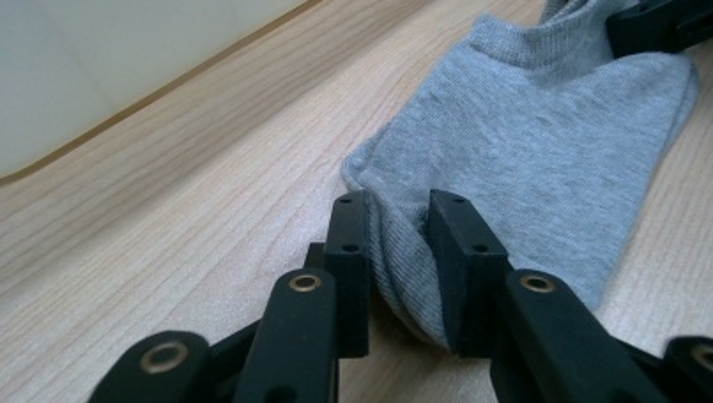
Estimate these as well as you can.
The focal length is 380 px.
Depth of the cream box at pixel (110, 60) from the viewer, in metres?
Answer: 0.125 m.
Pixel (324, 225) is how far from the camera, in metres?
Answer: 0.119 m.
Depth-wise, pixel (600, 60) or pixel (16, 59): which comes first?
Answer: Pixel (16, 59).
